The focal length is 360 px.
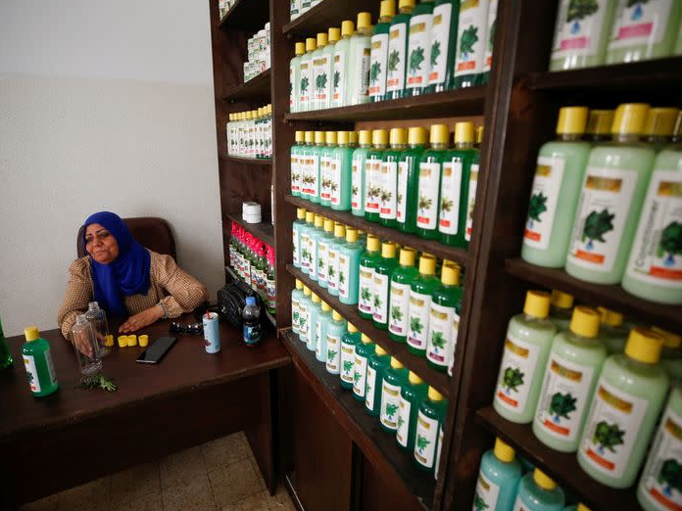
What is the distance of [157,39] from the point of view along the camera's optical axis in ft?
7.69

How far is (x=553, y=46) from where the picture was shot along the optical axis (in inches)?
24.0

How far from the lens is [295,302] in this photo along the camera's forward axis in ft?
5.22

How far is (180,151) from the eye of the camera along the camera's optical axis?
258 cm

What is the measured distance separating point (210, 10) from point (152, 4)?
37 centimetres

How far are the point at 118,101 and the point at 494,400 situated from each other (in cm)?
273

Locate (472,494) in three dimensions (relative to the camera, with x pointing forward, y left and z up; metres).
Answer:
(0.87, -0.32, -0.58)

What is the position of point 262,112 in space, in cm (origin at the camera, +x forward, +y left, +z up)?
(183, 41, 74)

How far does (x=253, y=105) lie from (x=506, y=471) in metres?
2.47

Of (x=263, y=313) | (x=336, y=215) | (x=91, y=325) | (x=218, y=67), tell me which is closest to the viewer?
(x=336, y=215)

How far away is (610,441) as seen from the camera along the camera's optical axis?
0.60 meters

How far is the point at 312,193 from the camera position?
52.5 inches

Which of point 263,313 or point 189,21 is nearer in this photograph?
point 263,313

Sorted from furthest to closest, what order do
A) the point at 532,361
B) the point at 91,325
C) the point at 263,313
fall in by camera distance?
the point at 263,313, the point at 91,325, the point at 532,361

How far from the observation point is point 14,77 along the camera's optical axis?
2067mm

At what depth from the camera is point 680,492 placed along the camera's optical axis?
0.53 metres

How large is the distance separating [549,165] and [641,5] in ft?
0.77

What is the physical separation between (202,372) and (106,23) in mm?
2258

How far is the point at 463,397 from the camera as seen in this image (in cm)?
77

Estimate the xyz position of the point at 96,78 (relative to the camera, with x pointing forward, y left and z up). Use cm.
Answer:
(225, 157, 113)

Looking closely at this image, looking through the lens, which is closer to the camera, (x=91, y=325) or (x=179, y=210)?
(x=91, y=325)

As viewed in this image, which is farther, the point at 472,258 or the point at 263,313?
the point at 263,313

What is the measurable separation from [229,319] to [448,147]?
54.0 inches
